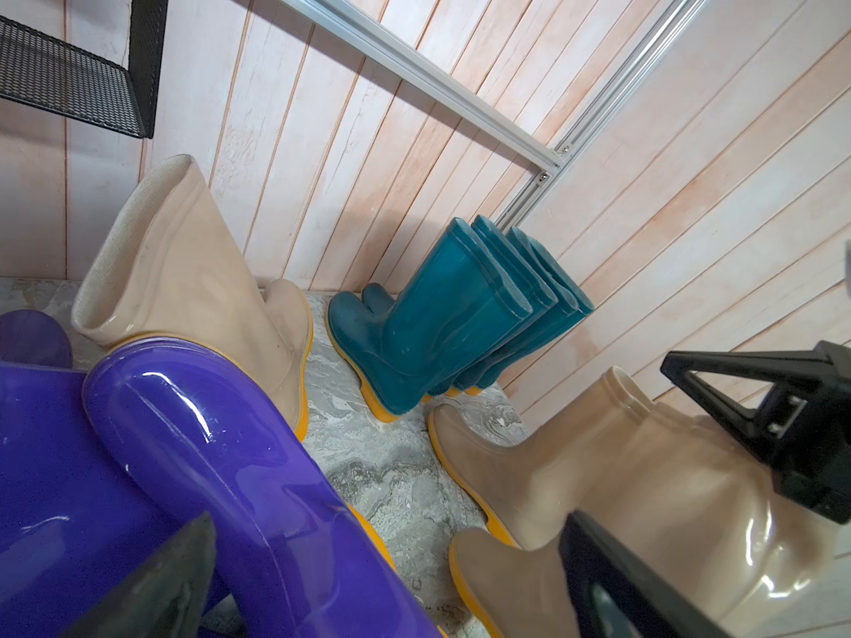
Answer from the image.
What's the range from the camera to the purple boot at [196, 433], in millimeters? Leave out the unit.

203

Calculate the end-effector-frame translation, excluding approach, that aligns the gripper with the beige rain boot at [168, 282]. (Unit: millimeters) Leave out the unit. Count right and down as positive.

[-139, -9]

Relative to where the hand is now, is the purple boot at [196, 433] left or right?

left

Along the gripper's forward direction, how far do the fingertips have left to the beige rain boot at [168, 282], in millimeters? Leave out the unit.

151

Could you tell me how far to the left or right the teal boot at [458, 309] is from the fingers, in millimeters? Leave out the unit. Use signs: + is right.

+91

In the direction the gripper is pointing, how far off is the teal boot at [458, 309], in millimeters? Leave out the unit.

355

